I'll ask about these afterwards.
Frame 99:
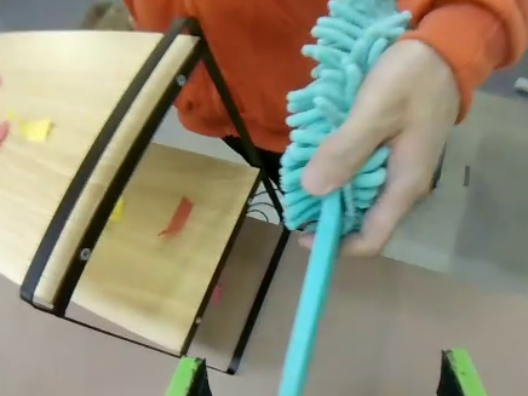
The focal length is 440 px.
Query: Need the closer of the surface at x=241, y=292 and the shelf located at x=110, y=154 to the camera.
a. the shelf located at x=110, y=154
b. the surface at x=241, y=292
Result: a
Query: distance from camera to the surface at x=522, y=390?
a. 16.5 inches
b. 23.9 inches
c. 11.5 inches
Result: a
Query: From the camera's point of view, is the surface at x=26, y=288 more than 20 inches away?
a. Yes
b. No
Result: b
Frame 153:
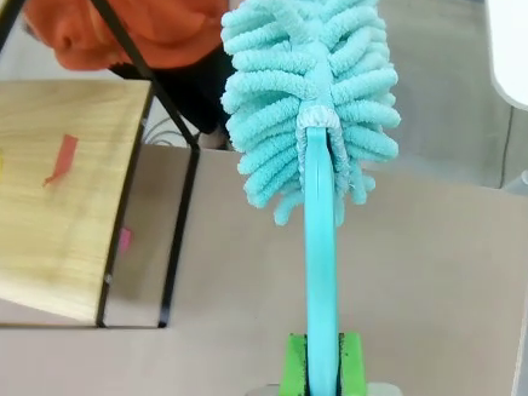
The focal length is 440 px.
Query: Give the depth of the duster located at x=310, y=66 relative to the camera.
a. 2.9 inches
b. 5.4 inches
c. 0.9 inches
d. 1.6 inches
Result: b
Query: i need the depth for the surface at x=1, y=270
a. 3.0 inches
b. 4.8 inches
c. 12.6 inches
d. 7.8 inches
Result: c
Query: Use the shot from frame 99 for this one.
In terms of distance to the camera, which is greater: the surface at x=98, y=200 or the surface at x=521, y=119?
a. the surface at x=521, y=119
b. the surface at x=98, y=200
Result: a
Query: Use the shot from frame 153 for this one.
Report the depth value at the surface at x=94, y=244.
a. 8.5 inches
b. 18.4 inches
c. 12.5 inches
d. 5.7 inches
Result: c
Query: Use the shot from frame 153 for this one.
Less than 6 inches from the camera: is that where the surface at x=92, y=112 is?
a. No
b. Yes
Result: a
